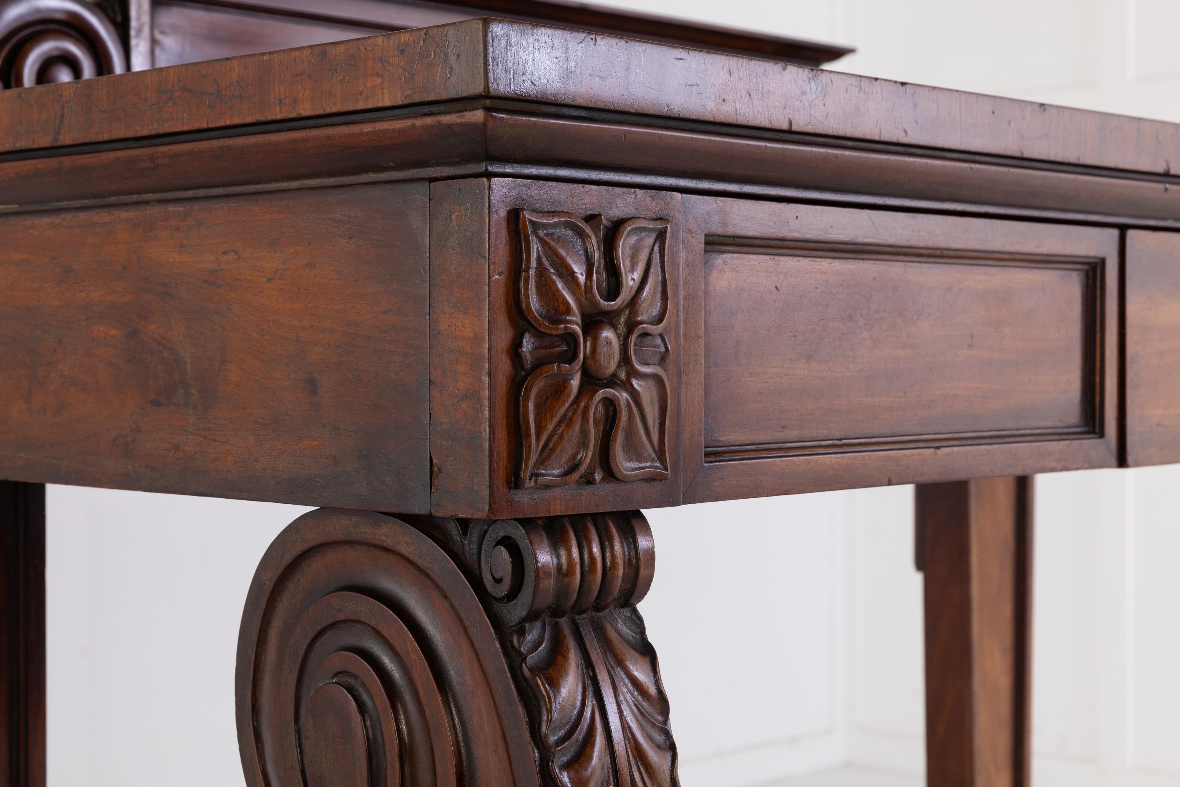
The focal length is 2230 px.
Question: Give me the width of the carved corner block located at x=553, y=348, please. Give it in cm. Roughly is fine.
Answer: approx. 11 centimeters

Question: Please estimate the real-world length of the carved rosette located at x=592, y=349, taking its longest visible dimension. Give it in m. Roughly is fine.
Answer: approx. 0.12 meters

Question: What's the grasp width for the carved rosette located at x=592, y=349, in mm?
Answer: approx. 69 millimeters

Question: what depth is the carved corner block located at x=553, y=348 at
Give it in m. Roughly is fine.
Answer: approx. 1.01 meters

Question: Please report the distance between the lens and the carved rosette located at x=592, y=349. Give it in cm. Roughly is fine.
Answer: approx. 102 centimeters

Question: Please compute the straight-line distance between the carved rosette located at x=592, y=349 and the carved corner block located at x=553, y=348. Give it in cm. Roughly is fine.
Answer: approx. 2 centimeters

